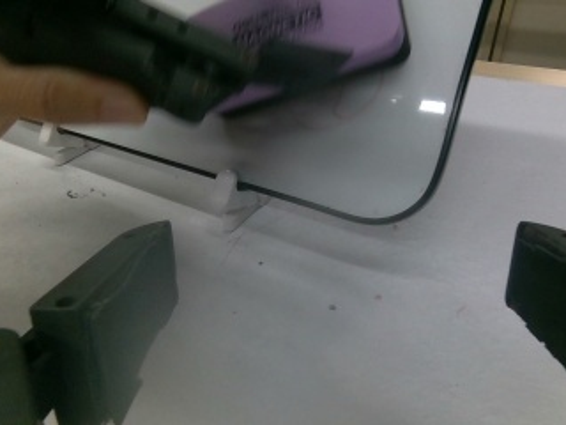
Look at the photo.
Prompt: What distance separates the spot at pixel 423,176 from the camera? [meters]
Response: Maybe 0.167 meters.

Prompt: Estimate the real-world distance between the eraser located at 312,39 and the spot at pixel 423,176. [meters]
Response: Just about 0.080 meters.

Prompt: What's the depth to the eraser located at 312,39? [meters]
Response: It's 0.174 meters away.

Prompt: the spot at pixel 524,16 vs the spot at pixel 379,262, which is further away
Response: The spot at pixel 524,16, it's more distant.

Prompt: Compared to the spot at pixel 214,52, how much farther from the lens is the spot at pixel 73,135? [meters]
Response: Roughly 0.146 meters farther from the camera.

